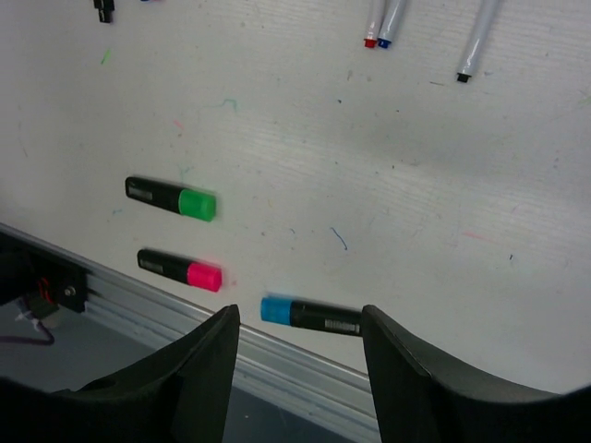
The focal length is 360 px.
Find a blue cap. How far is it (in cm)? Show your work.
Pixel: (275, 309)
Opposite edges: (274, 322), (277, 298)
Span in pixels = √((277 - 274)² + (322 - 298)²) = 24 px
True span ≈ 2.4 cm
Distance from the camera = focal length · true span / span in pixels = 360 · 2.4 / 24 = 36.0 cm
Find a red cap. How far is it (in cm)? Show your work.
Pixel: (201, 276)
Opposite edges: (188, 271), (220, 281)
Span in pixels = √((220 - 188)² + (281 - 271)²) = 34 px
True span ≈ 3.6 cm
Distance from the camera = focal length · true span / span in pixels = 360 · 3.6 / 34 = 38.1 cm
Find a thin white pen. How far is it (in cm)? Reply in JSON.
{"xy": [468, 64], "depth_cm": 23.9}
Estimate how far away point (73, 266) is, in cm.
45.6
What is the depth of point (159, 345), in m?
0.459
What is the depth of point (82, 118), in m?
0.380
